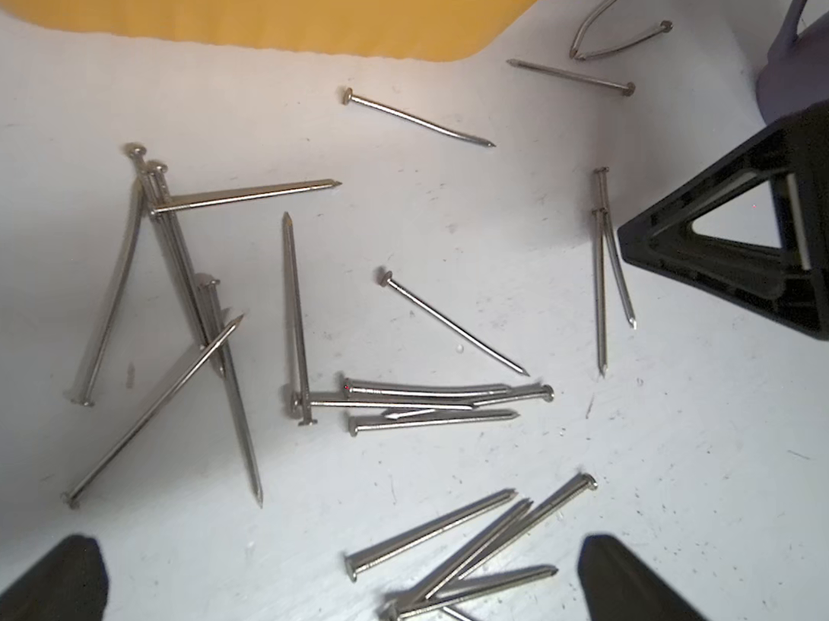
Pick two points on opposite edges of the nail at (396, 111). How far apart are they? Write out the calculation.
Real size ≈ 7.2 cm
Opposite edges: (342, 94), (490, 141)
Apparent size = sqrt((490 - 342)^2 + (141 - 94)^2) = 155 px
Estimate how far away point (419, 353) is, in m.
0.205
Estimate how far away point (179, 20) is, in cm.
18.0
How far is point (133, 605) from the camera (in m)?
0.157
